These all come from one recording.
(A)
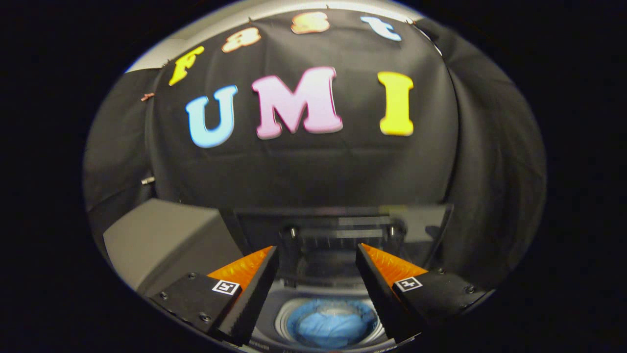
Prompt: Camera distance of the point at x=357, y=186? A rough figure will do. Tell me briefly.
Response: Somewhere near 0.68 m.

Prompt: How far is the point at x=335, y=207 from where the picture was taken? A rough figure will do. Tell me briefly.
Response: Maybe 0.73 m.

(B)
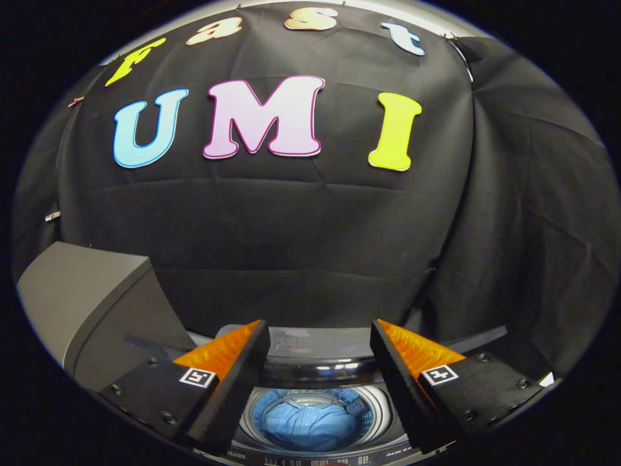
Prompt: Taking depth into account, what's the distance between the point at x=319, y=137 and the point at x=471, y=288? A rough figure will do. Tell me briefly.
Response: 0.85 m

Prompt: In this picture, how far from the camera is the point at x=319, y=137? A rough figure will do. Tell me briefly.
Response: Maybe 0.56 m.

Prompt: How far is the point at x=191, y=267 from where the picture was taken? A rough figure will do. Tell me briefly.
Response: Roughly 0.69 m.

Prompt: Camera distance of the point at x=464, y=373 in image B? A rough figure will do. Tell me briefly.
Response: Somewhere near 0.05 m.

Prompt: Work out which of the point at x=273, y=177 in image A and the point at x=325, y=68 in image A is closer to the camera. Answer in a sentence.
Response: The point at x=325, y=68 in image A is closest.

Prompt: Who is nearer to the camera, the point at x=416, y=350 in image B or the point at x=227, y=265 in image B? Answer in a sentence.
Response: The point at x=416, y=350 in image B is closest.

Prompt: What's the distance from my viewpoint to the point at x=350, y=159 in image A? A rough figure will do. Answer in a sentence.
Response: It's about 0.64 m away.

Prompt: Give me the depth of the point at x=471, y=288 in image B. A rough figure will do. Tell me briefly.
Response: Close to 0.65 m.

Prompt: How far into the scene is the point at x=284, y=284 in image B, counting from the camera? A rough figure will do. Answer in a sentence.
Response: It's roughly 0.76 m from the lens.

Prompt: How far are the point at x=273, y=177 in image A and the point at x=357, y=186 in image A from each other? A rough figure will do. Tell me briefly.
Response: Best guess: 0.38 m.

